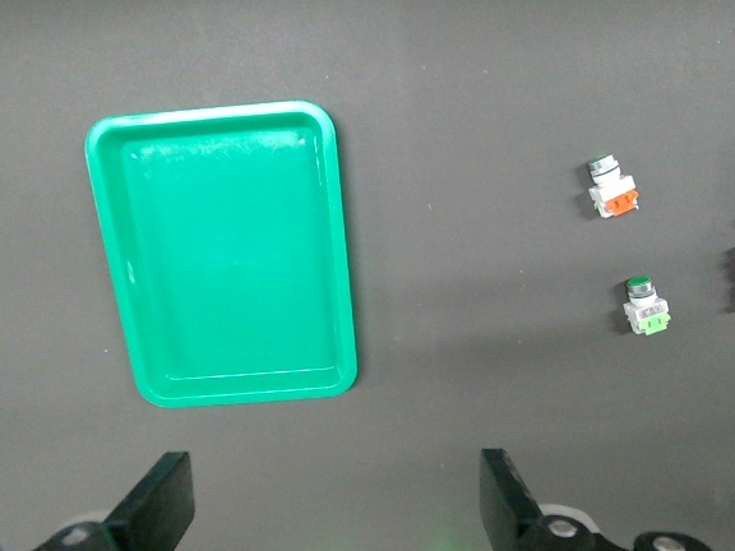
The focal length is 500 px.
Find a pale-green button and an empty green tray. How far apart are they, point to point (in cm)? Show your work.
Pale-green button: at (646, 306), depth ≈ 55.9 cm
Empty green tray: at (225, 253), depth ≈ 57.2 cm
Offset in the image plane ≈ 48.6 cm
Depth offset = 57.2 - 55.9 = 1.3 cm
Distance = √(offset in the image plane² + depth offset²) = √(48.6² + 1.3²) = 48.6 cm
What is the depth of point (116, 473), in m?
0.651
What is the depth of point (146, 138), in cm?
53.5
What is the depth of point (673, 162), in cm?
54.4
